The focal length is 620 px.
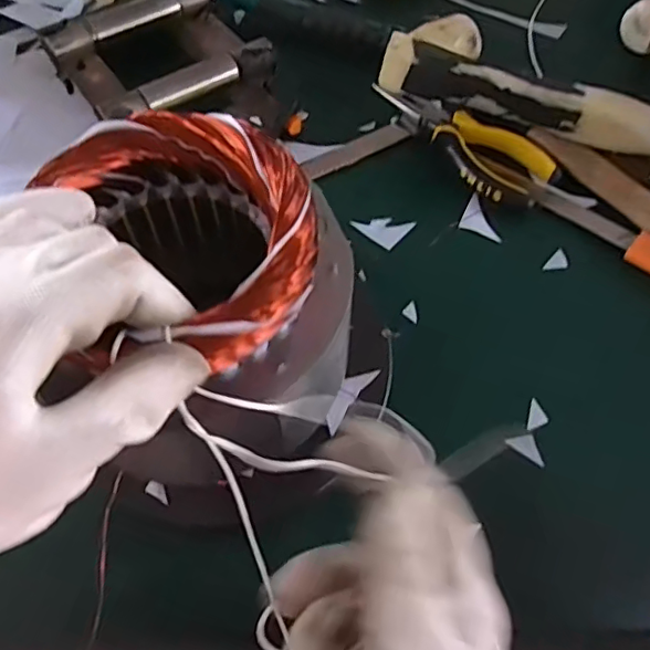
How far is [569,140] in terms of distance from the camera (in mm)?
450

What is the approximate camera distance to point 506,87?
0.435 metres

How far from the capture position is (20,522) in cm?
19.4

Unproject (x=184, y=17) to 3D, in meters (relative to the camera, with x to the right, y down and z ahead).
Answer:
(-0.116, -0.253, 0.513)

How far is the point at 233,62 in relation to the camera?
46.2 cm

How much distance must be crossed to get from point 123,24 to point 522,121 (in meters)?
0.316

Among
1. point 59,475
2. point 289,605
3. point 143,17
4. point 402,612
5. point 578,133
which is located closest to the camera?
point 59,475

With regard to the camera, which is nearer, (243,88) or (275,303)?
(275,303)

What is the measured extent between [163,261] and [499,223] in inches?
9.25

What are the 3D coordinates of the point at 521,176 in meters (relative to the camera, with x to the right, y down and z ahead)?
(0.147, -0.112, 0.469)

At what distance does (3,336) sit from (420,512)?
15.8 cm

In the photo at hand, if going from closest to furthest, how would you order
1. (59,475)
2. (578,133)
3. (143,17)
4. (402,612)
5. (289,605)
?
(59,475), (402,612), (289,605), (578,133), (143,17)

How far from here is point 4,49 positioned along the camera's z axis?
1.758 ft

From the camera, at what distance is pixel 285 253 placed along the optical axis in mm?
236

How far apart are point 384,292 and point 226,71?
20.7 centimetres

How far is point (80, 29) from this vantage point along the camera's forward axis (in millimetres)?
482

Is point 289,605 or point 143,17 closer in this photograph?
point 289,605

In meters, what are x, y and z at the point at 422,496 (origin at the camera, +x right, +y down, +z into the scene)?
(0.038, 0.066, 0.241)

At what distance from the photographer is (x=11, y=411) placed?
0.186 meters

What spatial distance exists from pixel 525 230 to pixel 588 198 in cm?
6.1

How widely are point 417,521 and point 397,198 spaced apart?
0.905 ft

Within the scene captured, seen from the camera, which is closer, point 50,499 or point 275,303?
point 50,499

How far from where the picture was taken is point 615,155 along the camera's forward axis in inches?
17.98
